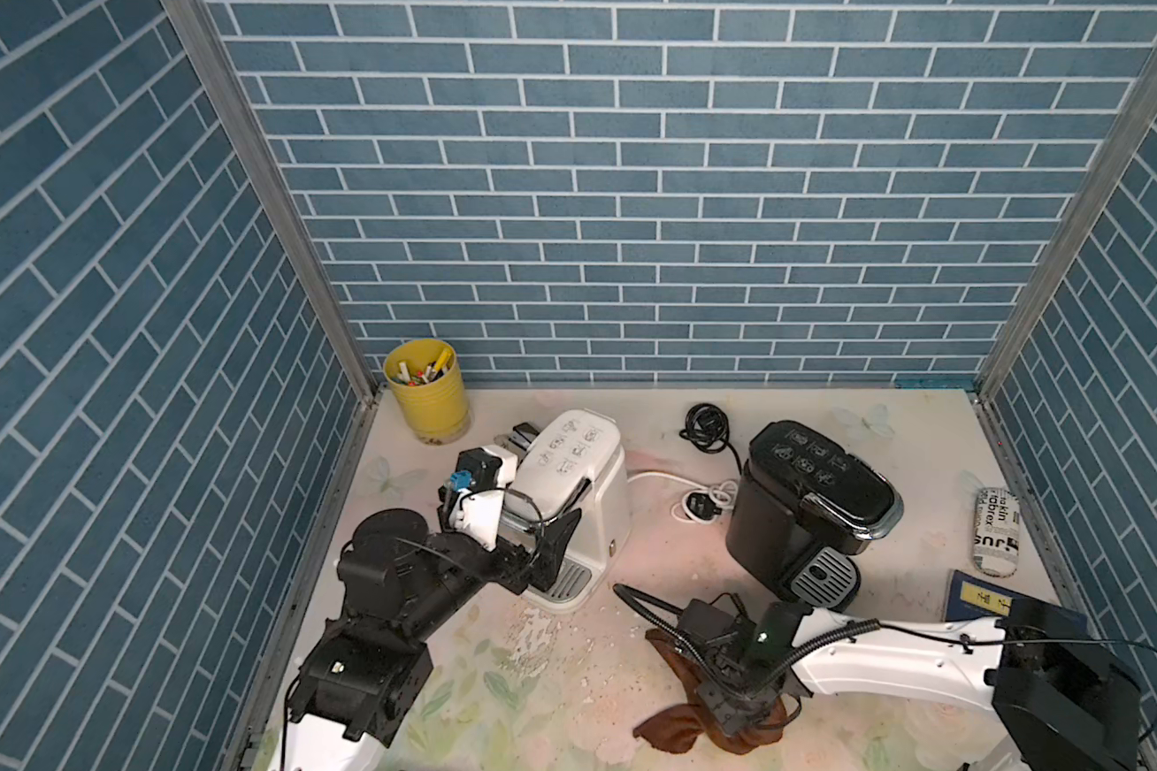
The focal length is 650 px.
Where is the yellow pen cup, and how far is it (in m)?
(426, 380), 1.039 m
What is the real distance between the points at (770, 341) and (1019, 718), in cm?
84.8
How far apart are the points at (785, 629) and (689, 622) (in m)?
0.107
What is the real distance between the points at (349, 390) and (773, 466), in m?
0.839
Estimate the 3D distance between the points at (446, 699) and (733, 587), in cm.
42.8
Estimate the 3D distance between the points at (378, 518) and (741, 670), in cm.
35.7
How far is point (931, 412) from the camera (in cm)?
121.0
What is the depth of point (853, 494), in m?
0.821
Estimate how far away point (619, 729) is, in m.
0.840
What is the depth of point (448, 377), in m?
1.045
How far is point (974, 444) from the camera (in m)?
1.166
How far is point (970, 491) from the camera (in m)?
1.092
